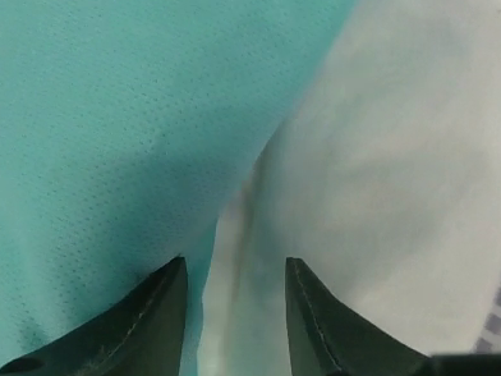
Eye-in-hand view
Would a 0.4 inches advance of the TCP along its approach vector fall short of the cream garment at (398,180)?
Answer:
yes
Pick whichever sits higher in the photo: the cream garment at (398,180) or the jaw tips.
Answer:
the cream garment at (398,180)
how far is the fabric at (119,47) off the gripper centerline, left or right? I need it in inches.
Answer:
left by 1.0
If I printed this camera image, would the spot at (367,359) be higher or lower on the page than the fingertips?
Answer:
lower
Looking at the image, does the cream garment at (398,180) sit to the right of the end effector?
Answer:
yes
